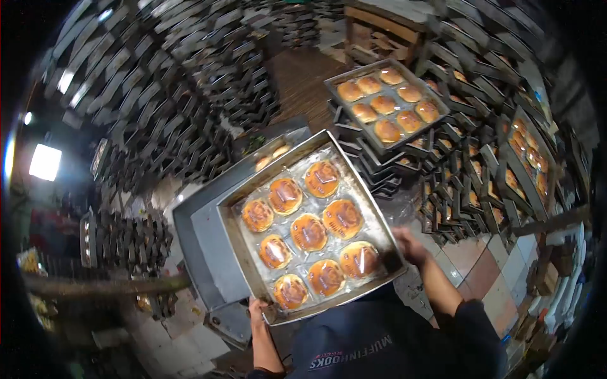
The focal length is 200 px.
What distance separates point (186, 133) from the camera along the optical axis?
999 millimetres

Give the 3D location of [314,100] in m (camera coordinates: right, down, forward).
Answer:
(0.073, -0.945, 1.829)

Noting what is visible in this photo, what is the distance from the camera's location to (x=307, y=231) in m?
0.494

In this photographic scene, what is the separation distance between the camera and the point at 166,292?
1.246m

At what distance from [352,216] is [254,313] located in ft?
1.250

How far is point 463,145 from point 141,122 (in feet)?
6.013

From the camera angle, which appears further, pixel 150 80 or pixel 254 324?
pixel 150 80

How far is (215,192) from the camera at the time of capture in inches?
34.18

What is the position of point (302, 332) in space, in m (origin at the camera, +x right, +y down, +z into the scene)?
(-0.012, 0.361, 0.412)

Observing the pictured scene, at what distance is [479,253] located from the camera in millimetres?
1193

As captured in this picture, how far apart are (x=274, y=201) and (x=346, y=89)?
56.2 centimetres

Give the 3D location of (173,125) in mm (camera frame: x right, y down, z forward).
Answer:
(-811, -413, 917)

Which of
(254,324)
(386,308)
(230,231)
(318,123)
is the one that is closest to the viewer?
(386,308)

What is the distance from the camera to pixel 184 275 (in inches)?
46.91

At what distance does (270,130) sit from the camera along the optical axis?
1.705 metres

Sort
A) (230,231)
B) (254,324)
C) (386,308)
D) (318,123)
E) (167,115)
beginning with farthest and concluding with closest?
(318,123)
(167,115)
(230,231)
(254,324)
(386,308)

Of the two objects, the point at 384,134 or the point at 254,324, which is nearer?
the point at 254,324

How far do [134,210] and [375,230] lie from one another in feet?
9.748

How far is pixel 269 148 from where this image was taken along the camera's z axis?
0.814 metres

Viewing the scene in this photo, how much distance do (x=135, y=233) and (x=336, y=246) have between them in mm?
1836

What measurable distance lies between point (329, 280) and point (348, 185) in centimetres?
25.3

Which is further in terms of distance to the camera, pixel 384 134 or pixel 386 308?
pixel 384 134

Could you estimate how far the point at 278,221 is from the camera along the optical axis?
56.2 centimetres
